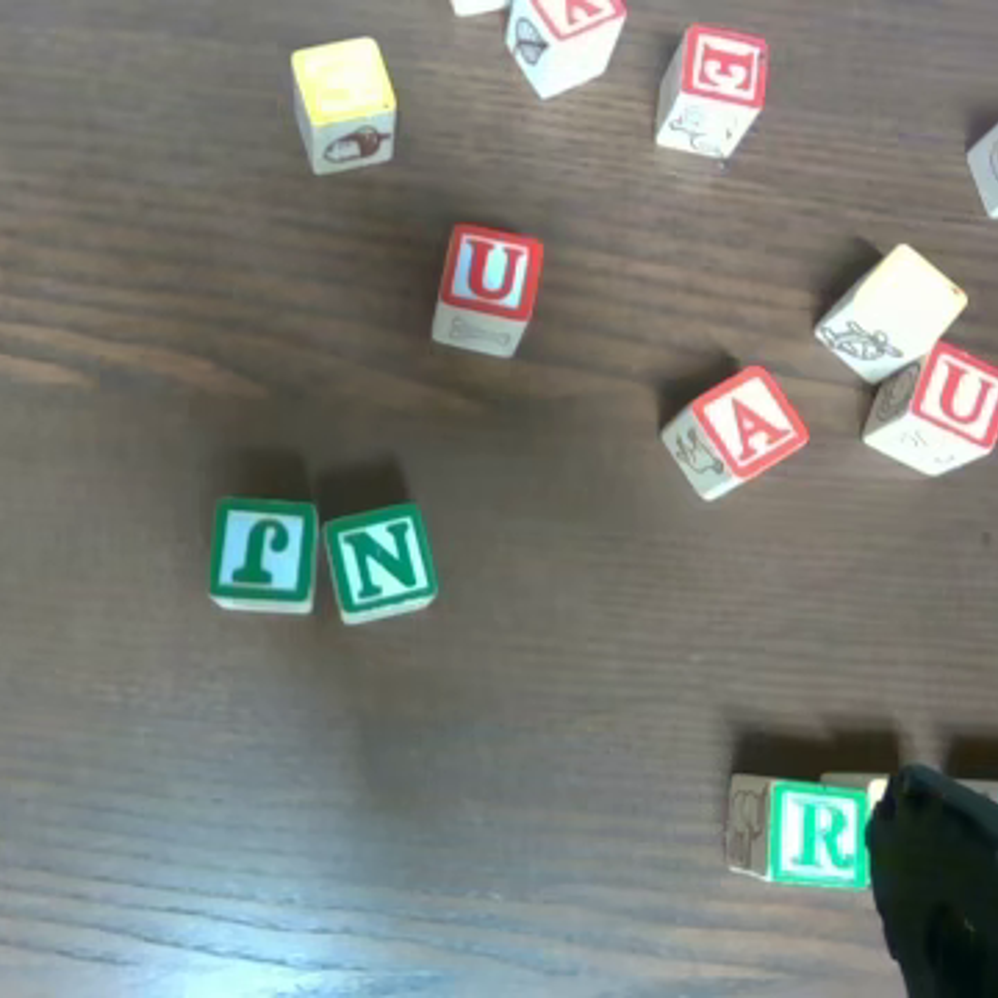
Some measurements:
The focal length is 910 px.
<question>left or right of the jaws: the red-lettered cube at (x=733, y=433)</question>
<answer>right</answer>
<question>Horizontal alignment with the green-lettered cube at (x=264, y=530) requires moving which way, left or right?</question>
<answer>left</answer>
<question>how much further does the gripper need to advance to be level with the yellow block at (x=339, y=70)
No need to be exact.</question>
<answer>27cm</answer>
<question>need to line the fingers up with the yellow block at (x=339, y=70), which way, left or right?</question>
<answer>left</answer>
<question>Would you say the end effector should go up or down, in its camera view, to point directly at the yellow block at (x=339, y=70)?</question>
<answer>up</answer>
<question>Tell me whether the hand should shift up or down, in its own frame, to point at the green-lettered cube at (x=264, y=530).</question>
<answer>down</answer>
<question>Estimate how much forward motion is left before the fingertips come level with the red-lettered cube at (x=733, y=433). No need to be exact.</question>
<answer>20cm</answer>
